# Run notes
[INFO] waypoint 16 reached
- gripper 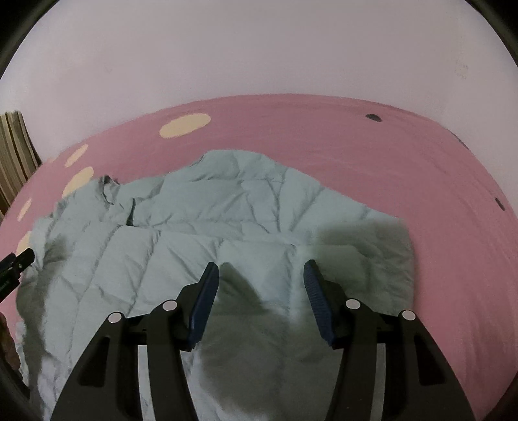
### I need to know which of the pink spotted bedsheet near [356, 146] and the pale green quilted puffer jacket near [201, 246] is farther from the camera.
The pink spotted bedsheet lies farther out.

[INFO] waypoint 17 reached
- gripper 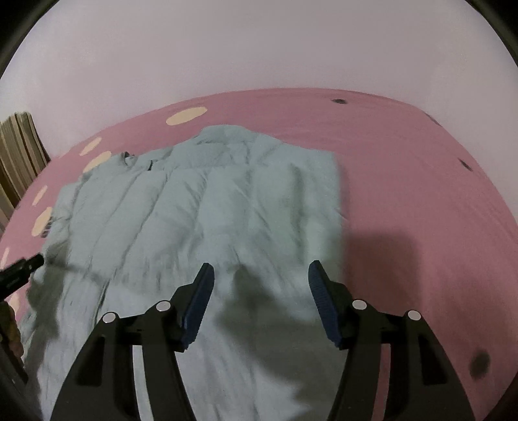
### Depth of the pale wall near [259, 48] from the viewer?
Estimated at 420 millimetres.

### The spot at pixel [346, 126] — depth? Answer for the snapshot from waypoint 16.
Its depth is about 305 millimetres.

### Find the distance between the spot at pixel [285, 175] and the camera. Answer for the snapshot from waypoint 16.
It's roughly 196 millimetres from the lens.

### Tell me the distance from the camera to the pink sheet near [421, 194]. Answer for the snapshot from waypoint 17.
About 215 millimetres from the camera.

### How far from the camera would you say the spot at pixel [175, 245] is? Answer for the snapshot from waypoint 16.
That's 148 millimetres.

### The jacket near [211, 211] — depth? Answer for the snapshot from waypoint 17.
It's roughly 189 millimetres from the lens.

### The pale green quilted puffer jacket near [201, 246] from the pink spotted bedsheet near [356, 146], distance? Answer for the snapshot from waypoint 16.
Looks like 258 millimetres.

